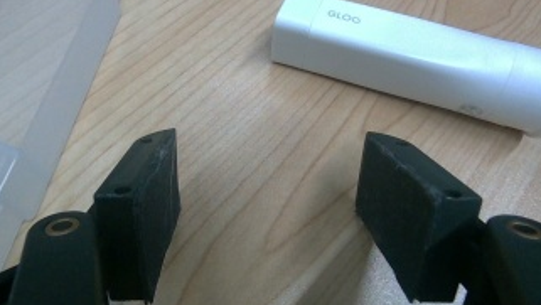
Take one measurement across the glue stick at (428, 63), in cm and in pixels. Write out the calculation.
Physical size ~ 2.4 cm
Opposite edges: (420, 101), (437, 24)
Size in the image = sqrt((437 - 420)**2 + (101 - 24)**2) = 79 px
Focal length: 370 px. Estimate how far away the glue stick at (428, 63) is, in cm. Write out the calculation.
Depth = focal length * physical size / size in the image = 370 * 2.4 / 79 = 11.2 cm
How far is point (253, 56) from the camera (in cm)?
13.5
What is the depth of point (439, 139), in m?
0.119
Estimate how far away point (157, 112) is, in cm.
12.3
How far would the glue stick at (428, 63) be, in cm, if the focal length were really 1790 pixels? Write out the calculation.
Depth = focal length * physical size / size in the image = 1790 * 2.4 / 79 = 54.4 cm
